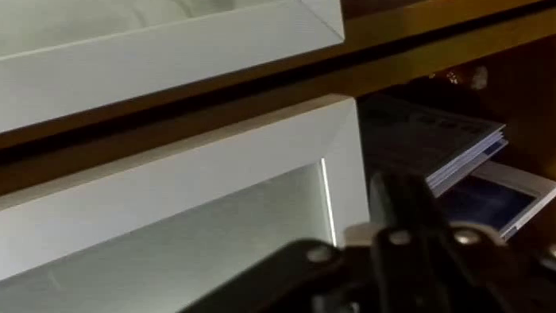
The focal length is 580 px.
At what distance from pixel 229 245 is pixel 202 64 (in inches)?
3.40

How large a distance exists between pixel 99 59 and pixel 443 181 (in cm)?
44.7

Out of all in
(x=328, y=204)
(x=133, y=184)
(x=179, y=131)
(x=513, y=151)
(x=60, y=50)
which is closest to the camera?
(x=60, y=50)

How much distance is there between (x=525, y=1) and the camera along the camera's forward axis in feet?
1.144

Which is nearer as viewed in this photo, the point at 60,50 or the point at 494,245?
the point at 494,245

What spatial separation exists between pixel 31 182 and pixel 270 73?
10.8cm

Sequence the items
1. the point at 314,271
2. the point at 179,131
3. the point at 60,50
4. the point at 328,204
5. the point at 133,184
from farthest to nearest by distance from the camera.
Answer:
the point at 328,204
the point at 179,131
the point at 133,184
the point at 60,50
the point at 314,271

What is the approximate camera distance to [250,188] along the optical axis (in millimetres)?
261

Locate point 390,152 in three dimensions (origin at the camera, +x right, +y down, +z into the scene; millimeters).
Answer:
(123, -4, 635)

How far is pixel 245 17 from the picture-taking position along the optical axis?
22.9 centimetres

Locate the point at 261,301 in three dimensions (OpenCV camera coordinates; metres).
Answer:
(-0.003, 0.026, 0.105)

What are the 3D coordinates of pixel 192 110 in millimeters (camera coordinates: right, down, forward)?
(-36, -19, 244)

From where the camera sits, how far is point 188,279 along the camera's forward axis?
25.8 centimetres

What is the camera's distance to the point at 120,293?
0.244 meters

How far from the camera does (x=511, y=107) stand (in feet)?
1.986

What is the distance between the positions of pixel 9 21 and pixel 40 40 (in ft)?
0.037

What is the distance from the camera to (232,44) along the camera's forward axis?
22.7cm

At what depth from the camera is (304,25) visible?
0.800 ft

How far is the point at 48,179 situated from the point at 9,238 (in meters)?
0.027

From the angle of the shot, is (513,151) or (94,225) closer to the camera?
(94,225)

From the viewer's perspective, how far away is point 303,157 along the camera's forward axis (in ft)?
0.836

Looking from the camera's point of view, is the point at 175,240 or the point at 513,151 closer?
the point at 175,240

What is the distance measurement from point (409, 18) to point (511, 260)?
20.5 centimetres
